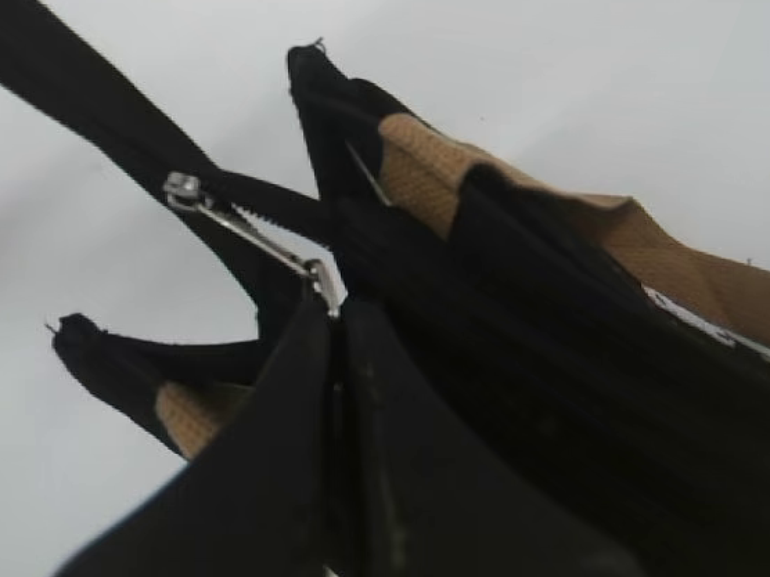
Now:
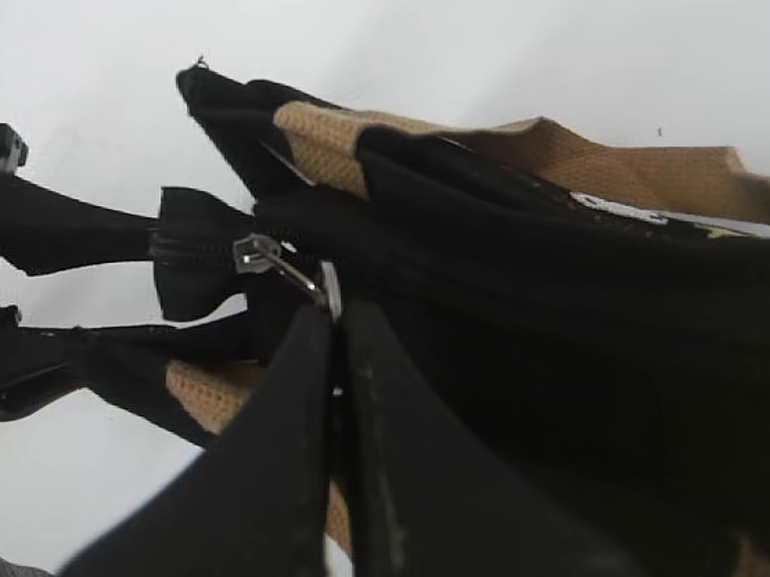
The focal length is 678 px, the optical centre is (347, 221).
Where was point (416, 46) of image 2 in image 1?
[466, 78]
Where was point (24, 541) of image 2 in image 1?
out of view
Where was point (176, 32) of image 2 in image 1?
out of view
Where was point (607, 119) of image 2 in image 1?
[661, 210]
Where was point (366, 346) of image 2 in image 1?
on the gripper
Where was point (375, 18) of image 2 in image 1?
[427, 37]
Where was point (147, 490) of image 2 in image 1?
[48, 492]
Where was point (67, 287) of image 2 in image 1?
[5, 236]
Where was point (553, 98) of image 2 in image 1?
[606, 173]
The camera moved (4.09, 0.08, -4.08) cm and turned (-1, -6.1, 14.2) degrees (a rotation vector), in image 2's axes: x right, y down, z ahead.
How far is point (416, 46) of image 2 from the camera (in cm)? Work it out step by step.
Match in image 1: (466, 78)
Lens distortion: small
Without the rotation = (466, 78) rotated by (1, 6.1, -14.2) degrees = (500, 28)
Disparity in x = 500 - 416 = 84 px
Pixels from centre = 500 - 347 = 153 px
Depth = (focal length · move right - pixels from centre · move ahead) / disparity = (678 · 4.09 - 153 · (-4.08)) / 84 = (2773.02 - (-624.24)) / 84 = 3397.26 / 84 = 40.4 cm
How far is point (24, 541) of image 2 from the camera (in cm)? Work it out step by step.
Match in image 1: out of view, so can't triangulate
Depth by eye ≈ 43.5 cm
